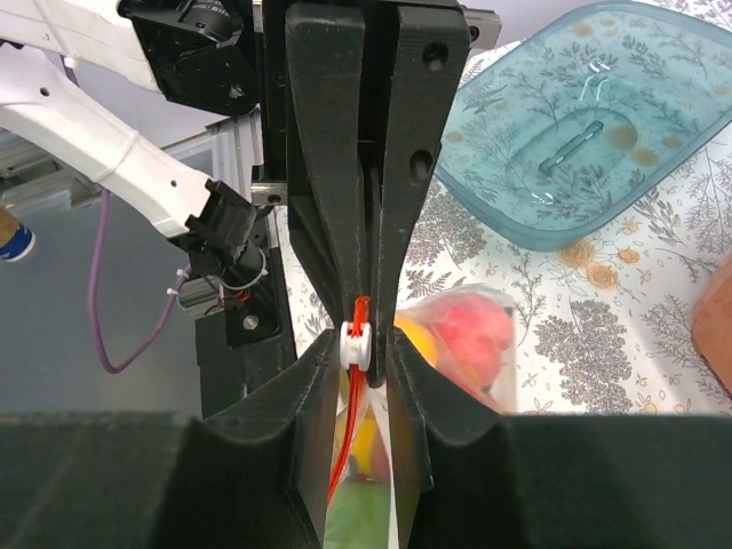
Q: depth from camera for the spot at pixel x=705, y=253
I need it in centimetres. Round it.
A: Depth: 47 cm.
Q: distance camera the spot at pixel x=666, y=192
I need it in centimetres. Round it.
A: 51 cm.
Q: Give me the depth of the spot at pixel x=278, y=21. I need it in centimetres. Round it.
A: About 13 cm from the camera.
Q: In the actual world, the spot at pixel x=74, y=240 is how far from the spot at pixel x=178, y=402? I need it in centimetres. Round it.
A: roughly 36 cm
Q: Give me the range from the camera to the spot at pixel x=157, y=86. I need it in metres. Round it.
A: The camera is 0.26 m from the spot at pixel x=157, y=86.
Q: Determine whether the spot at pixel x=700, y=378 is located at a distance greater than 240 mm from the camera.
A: Yes
